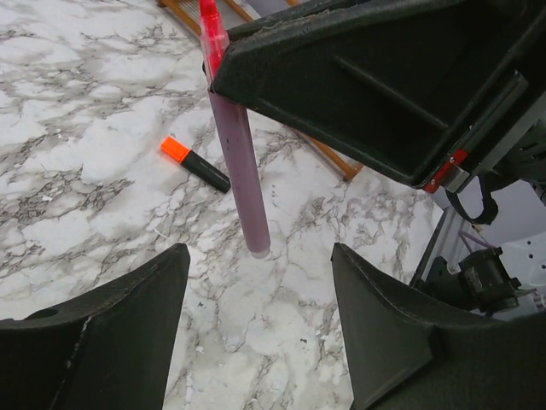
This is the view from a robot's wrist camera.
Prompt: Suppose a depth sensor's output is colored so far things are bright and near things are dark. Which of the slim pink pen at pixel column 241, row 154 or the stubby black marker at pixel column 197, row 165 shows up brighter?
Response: The stubby black marker

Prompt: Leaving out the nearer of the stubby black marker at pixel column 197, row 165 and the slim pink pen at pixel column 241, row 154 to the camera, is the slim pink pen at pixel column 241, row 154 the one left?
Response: No

